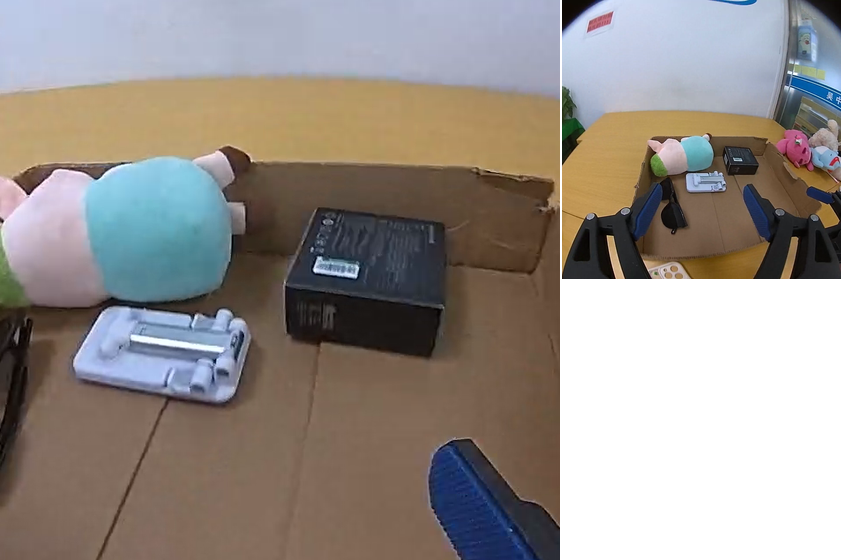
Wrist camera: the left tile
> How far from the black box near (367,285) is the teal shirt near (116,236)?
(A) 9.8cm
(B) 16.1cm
B
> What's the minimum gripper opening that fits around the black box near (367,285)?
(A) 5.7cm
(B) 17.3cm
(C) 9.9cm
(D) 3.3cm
C
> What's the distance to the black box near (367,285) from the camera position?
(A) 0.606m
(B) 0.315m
B
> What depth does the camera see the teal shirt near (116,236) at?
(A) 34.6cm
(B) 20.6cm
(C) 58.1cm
A
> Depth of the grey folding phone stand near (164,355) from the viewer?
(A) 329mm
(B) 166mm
A
